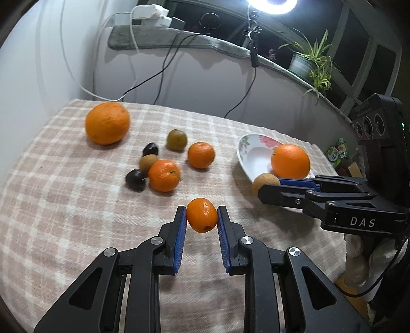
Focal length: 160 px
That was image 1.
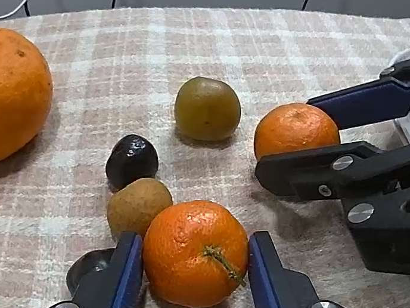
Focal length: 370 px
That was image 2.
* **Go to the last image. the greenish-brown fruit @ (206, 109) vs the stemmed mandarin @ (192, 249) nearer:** The stemmed mandarin.
